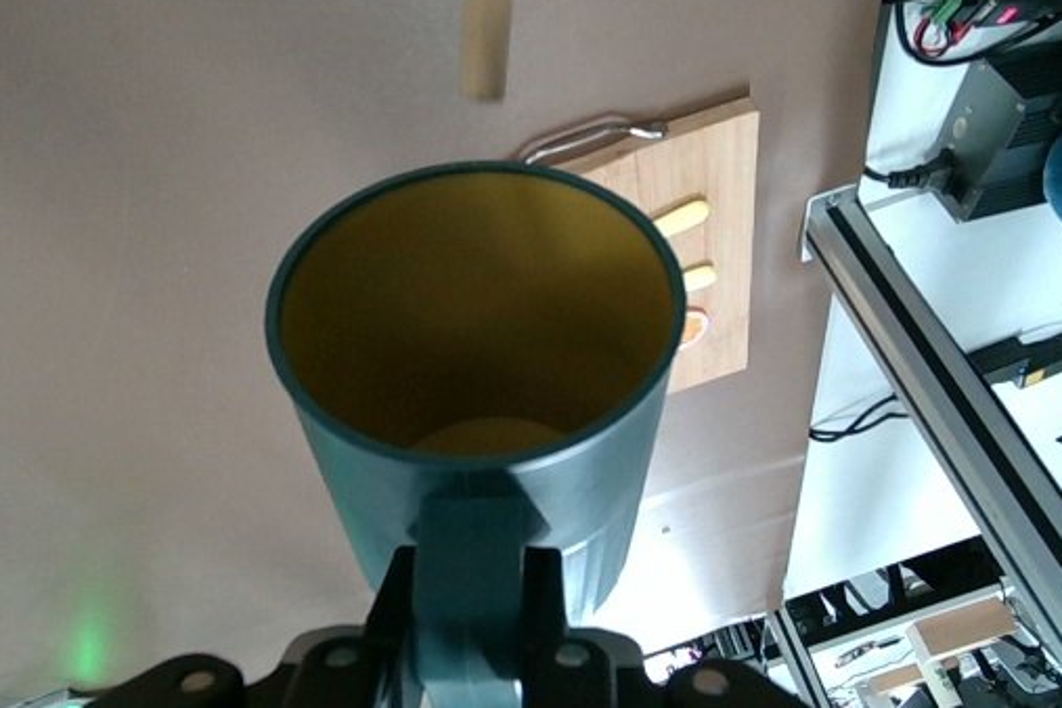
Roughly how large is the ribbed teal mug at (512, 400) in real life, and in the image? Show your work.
Real size ≈ 10.1 cm
Endpoints: (415, 173), (599, 602)
Apparent size = √((599 − 415)² + (602 − 173)²) = 467 px
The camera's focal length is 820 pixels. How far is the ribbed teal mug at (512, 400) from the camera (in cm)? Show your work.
Distance from the camera = focal length × real size ÷ apparent size = 820 × 10.1 ÷ 467 = 17.7 cm
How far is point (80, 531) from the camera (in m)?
0.736
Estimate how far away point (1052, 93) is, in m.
0.532
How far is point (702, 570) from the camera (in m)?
1.325
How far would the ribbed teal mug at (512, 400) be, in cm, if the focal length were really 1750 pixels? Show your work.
Distance from the camera = focal length × real size ÷ apparent size = 1750 × 10.1 ÷ 467 = 37.8 cm
